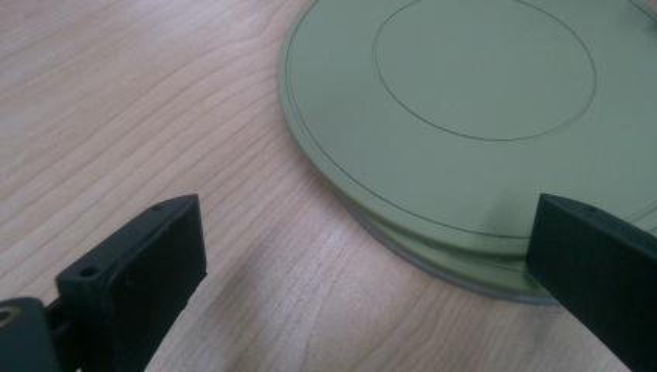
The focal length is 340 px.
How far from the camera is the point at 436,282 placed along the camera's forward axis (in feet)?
0.351

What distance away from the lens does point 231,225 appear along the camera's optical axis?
0.391 feet

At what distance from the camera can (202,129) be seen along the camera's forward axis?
140 millimetres

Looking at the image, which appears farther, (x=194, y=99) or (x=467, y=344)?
(x=194, y=99)

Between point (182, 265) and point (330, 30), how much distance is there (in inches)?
4.39

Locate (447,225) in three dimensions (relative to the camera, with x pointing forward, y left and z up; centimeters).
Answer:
(9.4, -3.3, -1.1)

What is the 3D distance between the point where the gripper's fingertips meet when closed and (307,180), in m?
0.024

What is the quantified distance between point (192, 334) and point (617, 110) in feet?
0.491

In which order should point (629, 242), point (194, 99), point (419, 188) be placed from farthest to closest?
point (194, 99) > point (419, 188) > point (629, 242)

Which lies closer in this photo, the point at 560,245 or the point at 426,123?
the point at 560,245

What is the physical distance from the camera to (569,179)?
0.312ft

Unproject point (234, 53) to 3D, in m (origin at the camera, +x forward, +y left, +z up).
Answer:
(0.162, 0.045, 0.064)

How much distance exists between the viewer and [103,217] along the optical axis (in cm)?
12.3

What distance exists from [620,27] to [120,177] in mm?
203

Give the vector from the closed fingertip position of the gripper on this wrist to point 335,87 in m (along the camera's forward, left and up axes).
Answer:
(0.006, 0.007, 0.043)

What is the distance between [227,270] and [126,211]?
0.047 meters

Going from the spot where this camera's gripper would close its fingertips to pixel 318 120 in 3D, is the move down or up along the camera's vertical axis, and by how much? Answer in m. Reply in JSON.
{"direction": "up", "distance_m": 0.029}

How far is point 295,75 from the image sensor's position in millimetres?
128

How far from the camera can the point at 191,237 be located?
79 millimetres

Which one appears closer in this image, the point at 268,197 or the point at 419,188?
the point at 419,188

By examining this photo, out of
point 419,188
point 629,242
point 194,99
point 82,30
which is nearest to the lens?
point 629,242

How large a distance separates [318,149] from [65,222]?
0.321 ft

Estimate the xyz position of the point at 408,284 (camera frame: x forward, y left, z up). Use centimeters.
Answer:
(10.7, -2.5, -3.1)

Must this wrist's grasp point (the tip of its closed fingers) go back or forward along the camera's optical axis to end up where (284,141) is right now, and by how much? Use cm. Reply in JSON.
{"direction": "forward", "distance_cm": 2.2}

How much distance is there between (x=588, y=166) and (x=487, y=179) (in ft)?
0.098

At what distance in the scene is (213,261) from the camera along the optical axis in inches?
4.46

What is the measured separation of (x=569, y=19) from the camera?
0.438 feet
